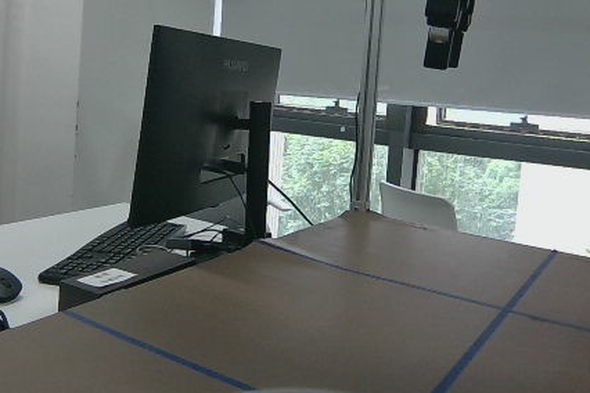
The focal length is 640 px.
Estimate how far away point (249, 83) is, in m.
1.290
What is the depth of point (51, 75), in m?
2.366
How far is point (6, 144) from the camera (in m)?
2.499
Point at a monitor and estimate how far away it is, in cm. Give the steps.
Pixel: (202, 148)
Endpoints: (198, 211), (221, 38)
Size in pixels = sqrt((221 - 198)^2 + (211 - 38)^2) = 175 px
Actual size: about 31.4 cm
Depth = focal length * actual size / size in pixels = 640 * 31.4 / 175 = 114.8 cm
